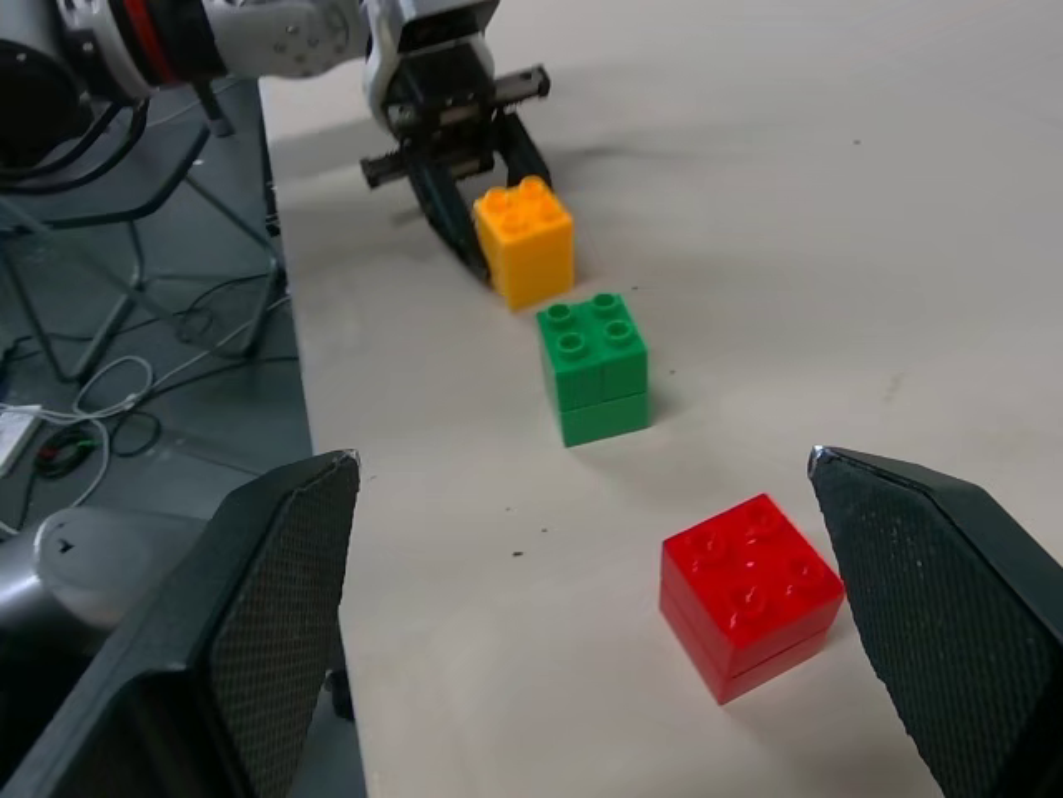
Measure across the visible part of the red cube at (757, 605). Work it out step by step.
True size ≈ 3.9 cm
Endpoints: (706, 521), (790, 660)
Size in the image = √((790 − 706)² + (660 − 521)²) = 162 px
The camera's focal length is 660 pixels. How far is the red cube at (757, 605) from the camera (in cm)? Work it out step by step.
Depth = focal length × true size ÷ size in the image = 660 × 3.9 ÷ 162 = 15.9 cm
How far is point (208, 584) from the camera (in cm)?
6.2
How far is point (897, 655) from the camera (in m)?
0.080
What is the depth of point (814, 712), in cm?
16.0
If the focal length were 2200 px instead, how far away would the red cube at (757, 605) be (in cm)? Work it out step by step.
Depth = focal length × true size ÷ size in the image = 2200 × 3.9 ÷ 162 = 53.0 cm
